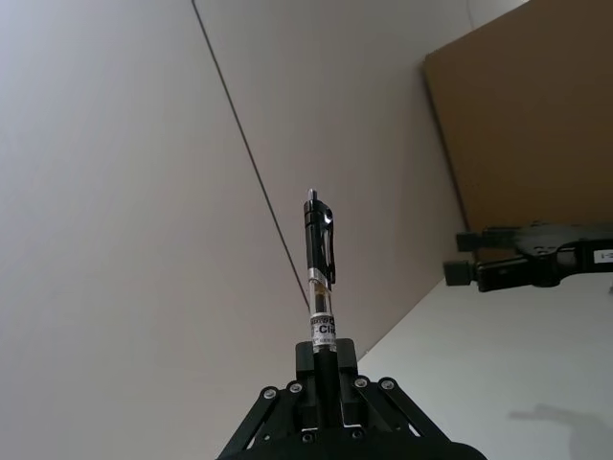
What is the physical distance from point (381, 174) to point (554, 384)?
434 millimetres

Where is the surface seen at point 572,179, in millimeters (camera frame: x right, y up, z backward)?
(554, 93, -783)

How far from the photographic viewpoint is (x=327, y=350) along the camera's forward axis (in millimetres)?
166

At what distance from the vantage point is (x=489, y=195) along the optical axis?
892mm

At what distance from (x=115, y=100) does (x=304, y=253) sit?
33.3 centimetres

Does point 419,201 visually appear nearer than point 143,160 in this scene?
No

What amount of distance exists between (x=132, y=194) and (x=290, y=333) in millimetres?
301

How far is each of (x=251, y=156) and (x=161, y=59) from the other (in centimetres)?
16.9

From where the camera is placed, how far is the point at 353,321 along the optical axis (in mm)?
665

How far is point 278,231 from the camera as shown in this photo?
573mm

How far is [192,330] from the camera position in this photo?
18.78 inches

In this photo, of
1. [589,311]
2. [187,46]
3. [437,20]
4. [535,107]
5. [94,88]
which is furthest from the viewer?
[437,20]

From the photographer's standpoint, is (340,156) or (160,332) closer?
(160,332)

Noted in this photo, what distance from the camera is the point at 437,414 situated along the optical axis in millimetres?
459

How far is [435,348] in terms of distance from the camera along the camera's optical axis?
1.939 ft

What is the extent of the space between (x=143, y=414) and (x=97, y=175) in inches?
10.94

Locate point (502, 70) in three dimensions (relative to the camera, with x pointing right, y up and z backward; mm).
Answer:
(417, 330, -804)

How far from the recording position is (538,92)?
0.775 m

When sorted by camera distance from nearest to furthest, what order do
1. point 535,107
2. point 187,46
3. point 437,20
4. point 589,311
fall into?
point 187,46
point 589,311
point 535,107
point 437,20

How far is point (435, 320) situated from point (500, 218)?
37.0cm

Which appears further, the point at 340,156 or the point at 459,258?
the point at 459,258

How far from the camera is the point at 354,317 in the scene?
0.667m

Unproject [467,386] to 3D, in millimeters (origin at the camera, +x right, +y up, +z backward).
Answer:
(210, -213, -492)
